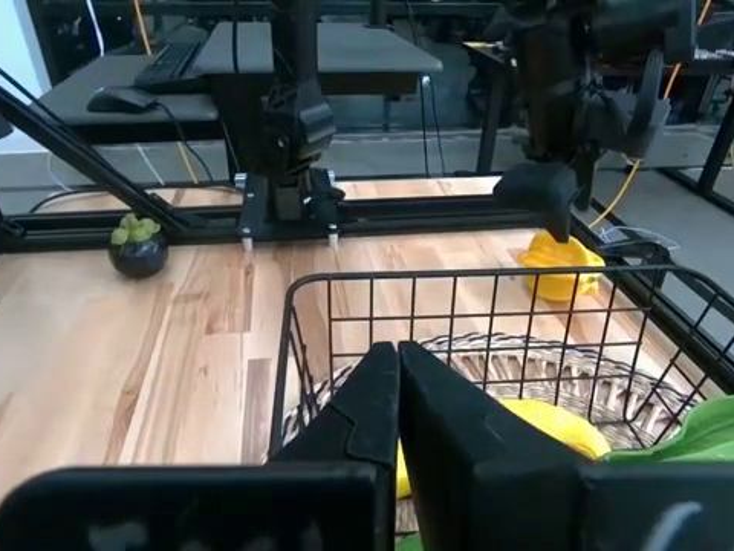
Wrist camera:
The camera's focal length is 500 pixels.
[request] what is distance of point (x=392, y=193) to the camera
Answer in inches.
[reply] 29.4 inches
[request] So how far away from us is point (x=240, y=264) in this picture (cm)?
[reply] 58.1 centimetres
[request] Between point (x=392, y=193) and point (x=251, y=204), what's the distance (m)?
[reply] 0.212 metres
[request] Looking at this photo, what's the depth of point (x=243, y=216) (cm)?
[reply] 63.2 centimetres
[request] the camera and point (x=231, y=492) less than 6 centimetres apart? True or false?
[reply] True
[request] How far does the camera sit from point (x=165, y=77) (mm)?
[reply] 1000 millimetres
